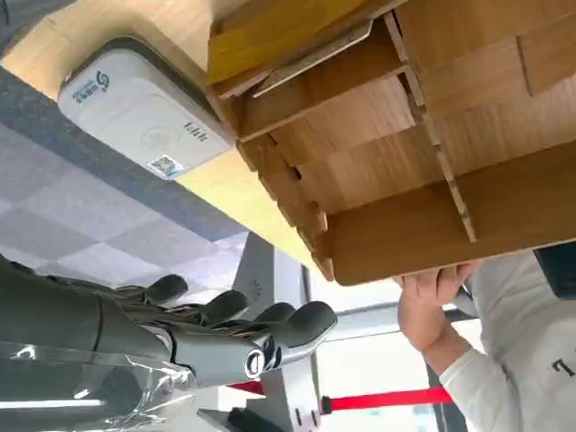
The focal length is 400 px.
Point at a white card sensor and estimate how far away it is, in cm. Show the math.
Location: (146, 113)
Edge pixels: (84, 62), (205, 161)
Size in the image = √((205 − 84)² + (161 − 62)²) = 156 px
Physical size ≈ 12.0 cm
Distance = focal length × physical size ÷ size in the image = 400 × 12.0 ÷ 156 = 30.8 cm
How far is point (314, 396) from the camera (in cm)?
137.6
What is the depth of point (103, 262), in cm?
260.8
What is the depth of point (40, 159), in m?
1.672
